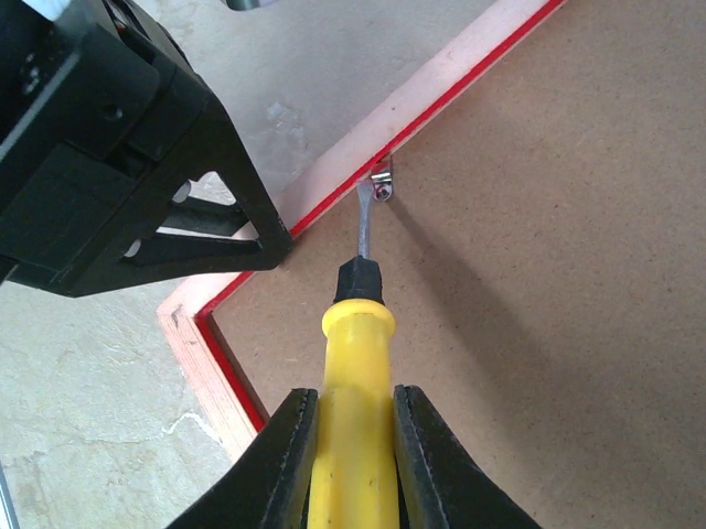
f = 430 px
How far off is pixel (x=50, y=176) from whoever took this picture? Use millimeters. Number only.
77
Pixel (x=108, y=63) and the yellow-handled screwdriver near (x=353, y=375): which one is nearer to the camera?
pixel (x=108, y=63)
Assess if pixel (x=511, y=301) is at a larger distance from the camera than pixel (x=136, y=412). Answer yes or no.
No.
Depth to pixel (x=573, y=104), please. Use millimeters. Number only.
154
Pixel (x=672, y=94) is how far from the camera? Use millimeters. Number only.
144
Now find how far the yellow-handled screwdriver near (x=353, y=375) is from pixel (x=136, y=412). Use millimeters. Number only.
151
